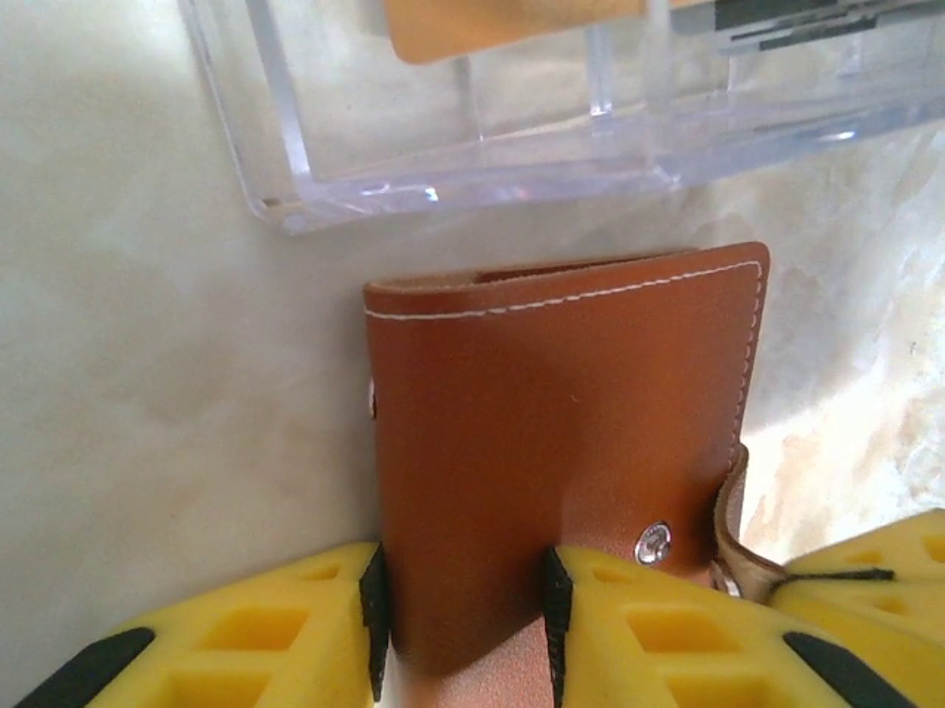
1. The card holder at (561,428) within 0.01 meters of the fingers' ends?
no
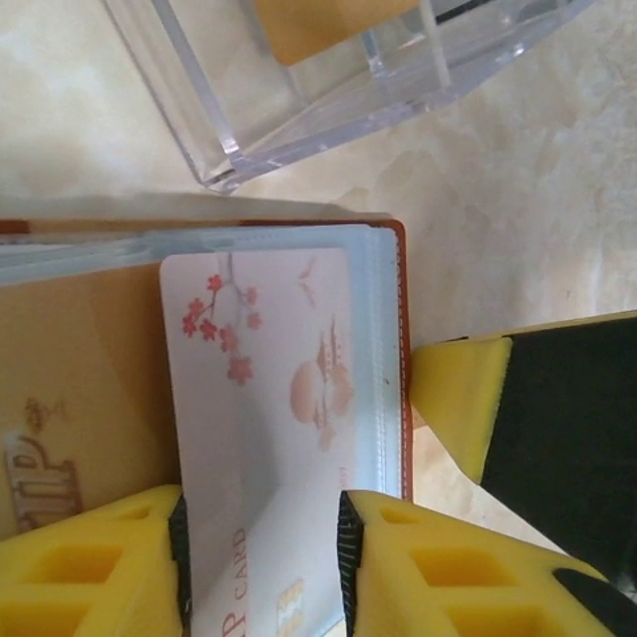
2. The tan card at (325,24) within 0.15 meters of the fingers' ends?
yes
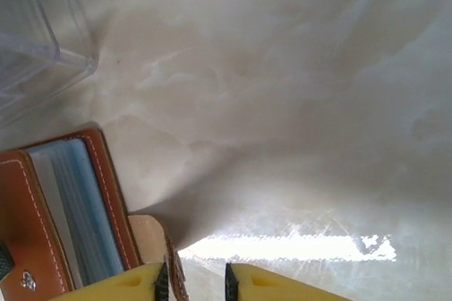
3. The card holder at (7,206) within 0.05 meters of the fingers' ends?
no
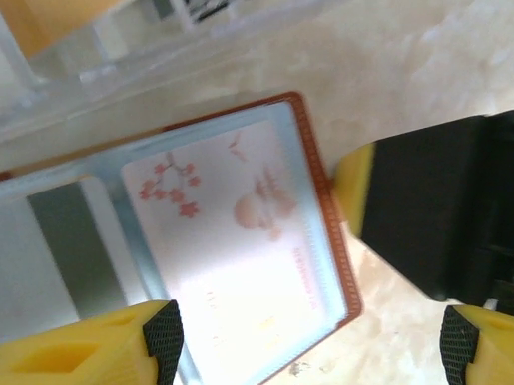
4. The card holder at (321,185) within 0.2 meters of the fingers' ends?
yes
